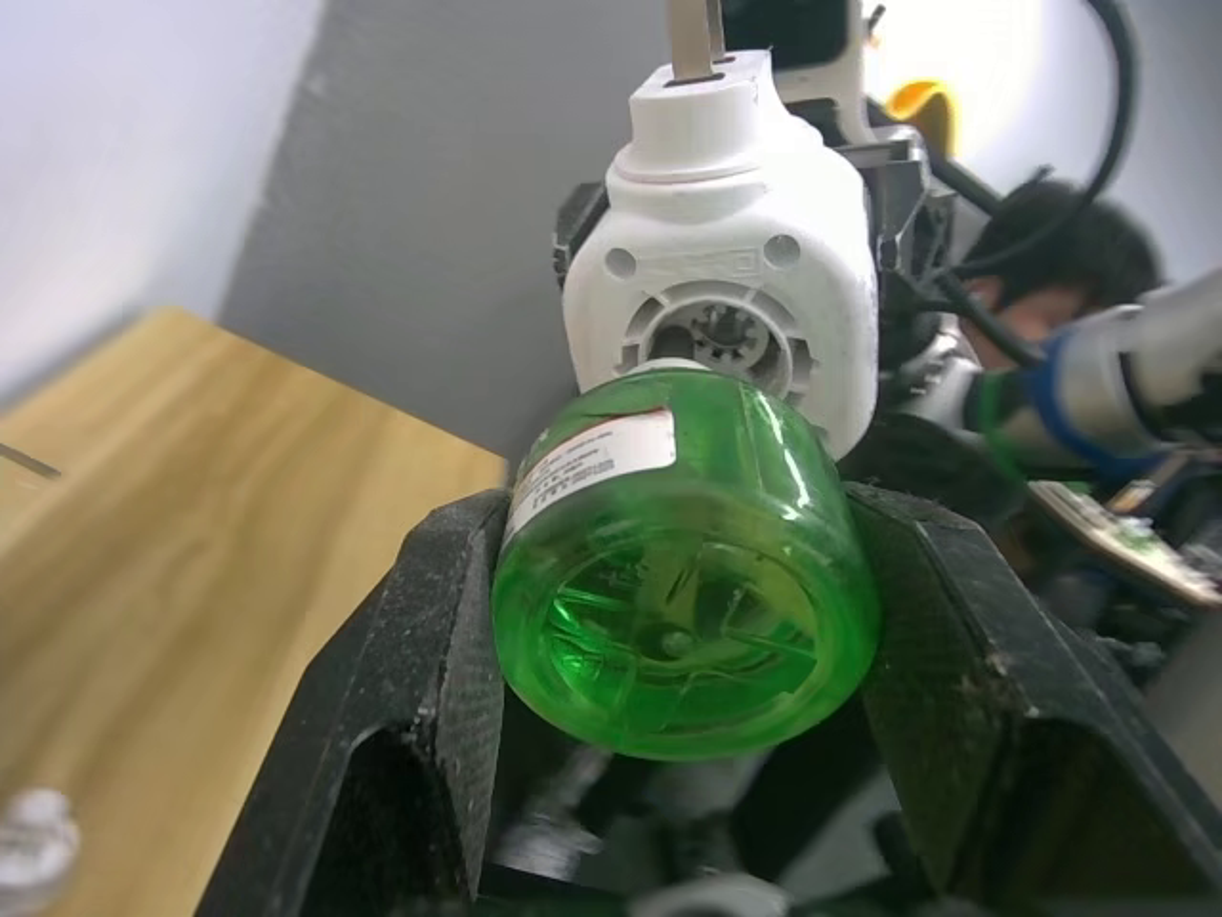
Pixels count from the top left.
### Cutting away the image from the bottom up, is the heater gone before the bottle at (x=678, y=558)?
No

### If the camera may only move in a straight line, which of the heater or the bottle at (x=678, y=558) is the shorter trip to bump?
The bottle

